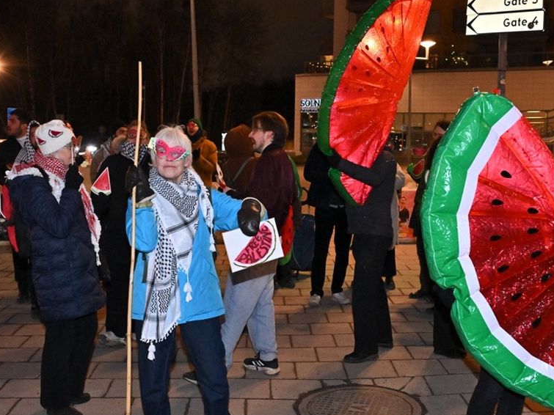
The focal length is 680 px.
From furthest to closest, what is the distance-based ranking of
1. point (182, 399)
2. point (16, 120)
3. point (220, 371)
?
point (16, 120) → point (182, 399) → point (220, 371)

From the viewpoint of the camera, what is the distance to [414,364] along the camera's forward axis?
5.27 m

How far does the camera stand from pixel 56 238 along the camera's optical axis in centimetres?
401

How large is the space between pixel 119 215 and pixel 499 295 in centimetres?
330

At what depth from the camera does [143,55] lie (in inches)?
1746

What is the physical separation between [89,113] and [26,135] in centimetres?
4384

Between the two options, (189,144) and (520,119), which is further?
(189,144)

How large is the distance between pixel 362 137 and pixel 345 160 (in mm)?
213

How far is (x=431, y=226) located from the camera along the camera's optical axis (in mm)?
2881

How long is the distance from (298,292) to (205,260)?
3945 millimetres

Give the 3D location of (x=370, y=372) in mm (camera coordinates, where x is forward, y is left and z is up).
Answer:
(5106, -711, -1253)

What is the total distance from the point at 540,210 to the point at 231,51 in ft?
136

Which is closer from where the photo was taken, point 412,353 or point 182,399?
point 182,399

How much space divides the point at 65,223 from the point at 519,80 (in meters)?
28.6

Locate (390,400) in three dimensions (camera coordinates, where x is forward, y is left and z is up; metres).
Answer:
(4.58, -0.77, -1.32)

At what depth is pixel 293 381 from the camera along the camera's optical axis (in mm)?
4947

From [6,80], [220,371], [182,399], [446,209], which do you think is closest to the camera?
[446,209]

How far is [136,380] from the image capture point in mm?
4935

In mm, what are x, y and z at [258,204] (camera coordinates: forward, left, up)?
(3898, 105, 15)

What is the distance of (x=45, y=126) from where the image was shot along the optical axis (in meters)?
4.08

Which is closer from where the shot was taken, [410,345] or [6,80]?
[410,345]

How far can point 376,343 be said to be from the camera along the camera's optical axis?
538cm

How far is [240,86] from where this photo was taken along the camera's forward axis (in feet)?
173
